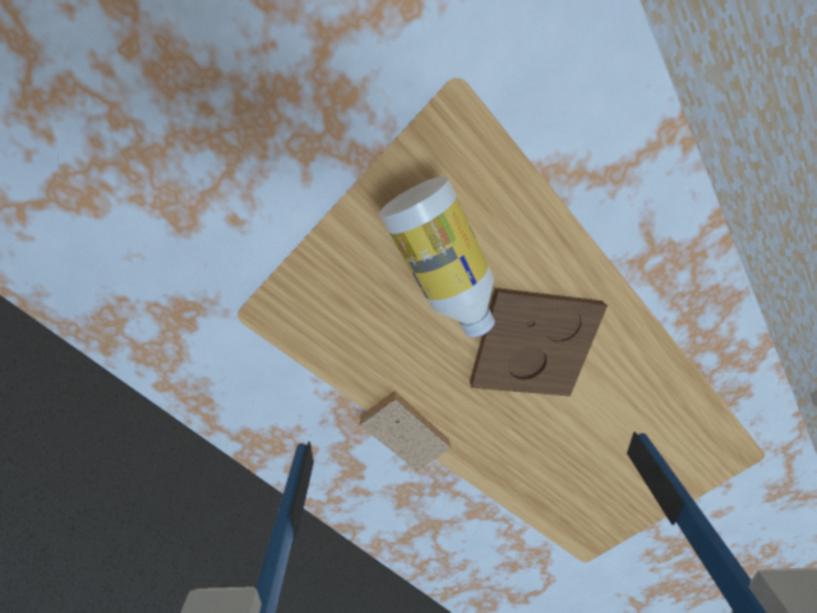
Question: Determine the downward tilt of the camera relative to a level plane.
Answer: 63 degrees

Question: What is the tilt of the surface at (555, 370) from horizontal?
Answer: 0 degrees

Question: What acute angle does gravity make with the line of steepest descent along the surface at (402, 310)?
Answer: 90 degrees

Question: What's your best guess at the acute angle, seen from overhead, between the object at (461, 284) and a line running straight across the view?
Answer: 63 degrees

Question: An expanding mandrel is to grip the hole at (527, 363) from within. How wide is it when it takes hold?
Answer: 4.1cm

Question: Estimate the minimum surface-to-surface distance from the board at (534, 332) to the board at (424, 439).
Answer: 6.7cm

